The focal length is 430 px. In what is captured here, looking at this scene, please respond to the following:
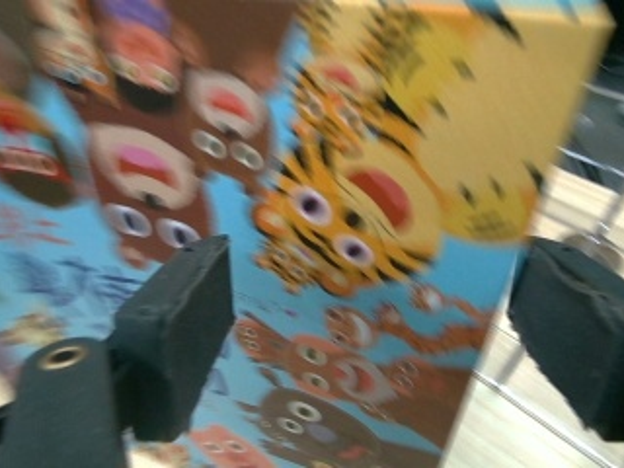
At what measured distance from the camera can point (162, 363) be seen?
0.220ft

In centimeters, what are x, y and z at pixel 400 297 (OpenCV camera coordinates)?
(2.4, 1.7, 11.2)

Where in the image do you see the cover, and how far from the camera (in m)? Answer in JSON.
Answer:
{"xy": [215, 147], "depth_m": 0.111}

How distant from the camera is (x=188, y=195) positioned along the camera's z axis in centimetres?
12.4

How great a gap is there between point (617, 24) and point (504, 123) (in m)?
1.777

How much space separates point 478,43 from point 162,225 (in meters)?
0.102

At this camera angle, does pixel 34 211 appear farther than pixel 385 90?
Yes

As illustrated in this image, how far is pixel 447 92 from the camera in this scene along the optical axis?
3.23 inches

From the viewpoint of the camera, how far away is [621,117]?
23.3cm

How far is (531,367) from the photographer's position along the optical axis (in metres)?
0.275

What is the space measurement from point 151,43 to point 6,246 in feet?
0.397

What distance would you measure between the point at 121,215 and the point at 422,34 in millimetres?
107

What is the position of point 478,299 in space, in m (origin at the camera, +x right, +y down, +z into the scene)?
(0.035, 0.014, 0.087)

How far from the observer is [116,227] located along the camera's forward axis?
0.143m

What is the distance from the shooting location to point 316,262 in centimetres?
11.7

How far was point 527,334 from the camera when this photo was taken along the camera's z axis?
0.278ft

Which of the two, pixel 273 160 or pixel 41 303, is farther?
pixel 41 303
